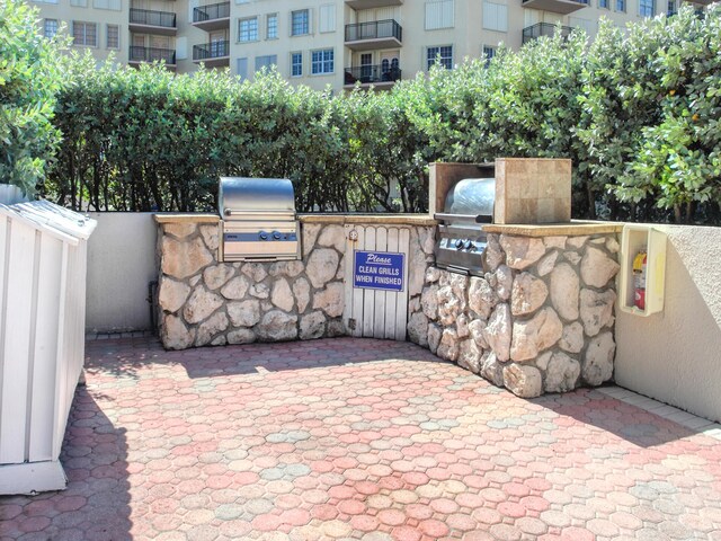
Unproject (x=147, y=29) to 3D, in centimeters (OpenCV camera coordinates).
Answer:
(-1455, -1639, 4231)

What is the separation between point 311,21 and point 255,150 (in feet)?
97.5

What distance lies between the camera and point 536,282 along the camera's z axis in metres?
5.27

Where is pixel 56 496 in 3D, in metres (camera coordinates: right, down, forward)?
(-1.72, 1.28, 3.52)

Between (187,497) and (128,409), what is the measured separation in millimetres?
1671

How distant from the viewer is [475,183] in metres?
6.37

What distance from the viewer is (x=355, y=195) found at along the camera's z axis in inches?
379

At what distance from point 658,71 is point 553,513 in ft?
15.3

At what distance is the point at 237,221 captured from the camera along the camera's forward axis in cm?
689

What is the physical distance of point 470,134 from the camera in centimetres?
818

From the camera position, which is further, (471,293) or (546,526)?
(471,293)

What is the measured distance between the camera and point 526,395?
532cm

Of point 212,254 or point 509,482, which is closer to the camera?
point 509,482

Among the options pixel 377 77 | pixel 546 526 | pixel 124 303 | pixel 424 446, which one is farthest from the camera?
pixel 377 77

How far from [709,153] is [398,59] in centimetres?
3003

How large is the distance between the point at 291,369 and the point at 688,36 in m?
5.02

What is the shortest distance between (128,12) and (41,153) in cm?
4106

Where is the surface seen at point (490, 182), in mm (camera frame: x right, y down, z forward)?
(1278, -869, 6098)

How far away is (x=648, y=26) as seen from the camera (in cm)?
647

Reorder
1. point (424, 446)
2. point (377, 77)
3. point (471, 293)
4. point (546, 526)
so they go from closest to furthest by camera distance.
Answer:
point (546, 526), point (424, 446), point (471, 293), point (377, 77)

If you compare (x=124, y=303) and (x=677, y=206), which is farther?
(x=124, y=303)

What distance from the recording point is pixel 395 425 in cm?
470

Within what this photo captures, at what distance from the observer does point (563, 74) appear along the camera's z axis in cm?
709
